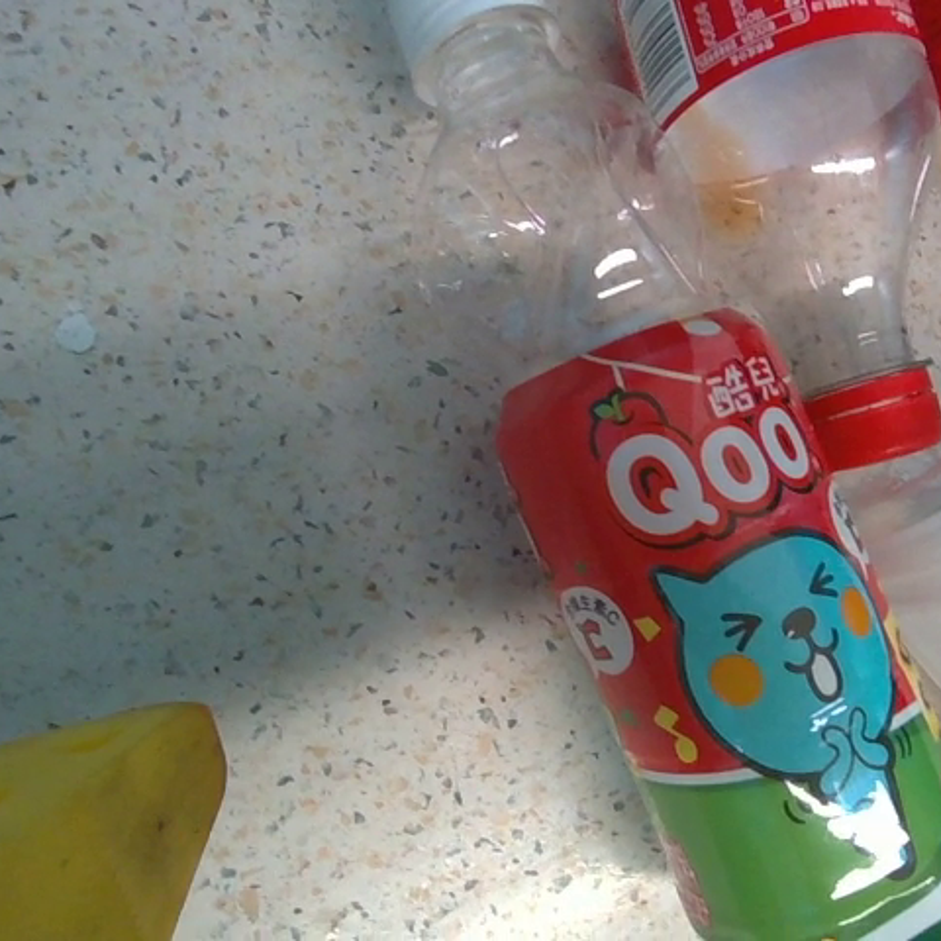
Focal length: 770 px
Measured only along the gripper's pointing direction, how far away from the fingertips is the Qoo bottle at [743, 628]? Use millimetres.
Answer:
33 millimetres
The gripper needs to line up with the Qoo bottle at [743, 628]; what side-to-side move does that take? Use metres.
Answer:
Right 0.024 metres
